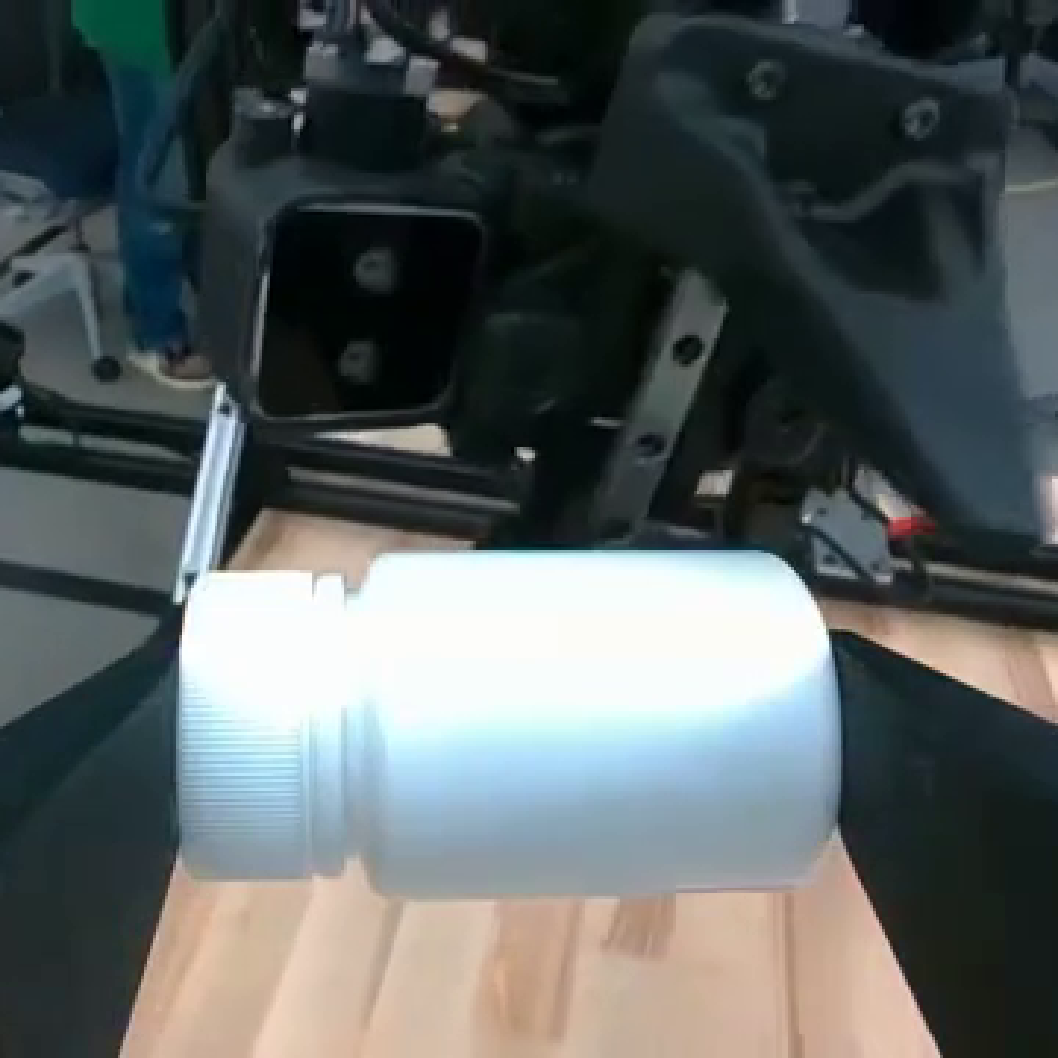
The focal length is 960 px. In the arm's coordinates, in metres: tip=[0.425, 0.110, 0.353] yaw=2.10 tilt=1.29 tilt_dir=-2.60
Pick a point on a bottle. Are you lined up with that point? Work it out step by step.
Bottle: pixel (521, 721)
Where the gripper would land if lowered straight down: (529, 686)
Gap right in the image ≈ -0.002 m
Gap up in the image ≈ -0.011 m
Image right, in the arm's axes = (cos(yaw), sin(yaw)) = (cos(2.10), sin(2.10)) = (-0.505, 0.863)
Image up, in the arm's axes = (-sin(yaw), cos(yaw)) = (-0.863, -0.505)
Move = gap right × image right + gap up × image up = -0.002 × (-0.505, 0.863) + (-0.011) × (-0.863, -0.505) = (0.011, 0.004) m
Target = tip + move = (0.425, 0.110) + (0.011, 0.004) = (0.436, 0.114) m
Distance to move = √(0.011² + 0.004²) = 0.012 m
Lined up (within 0.02 m)? 0.012 < 0.02, so yes
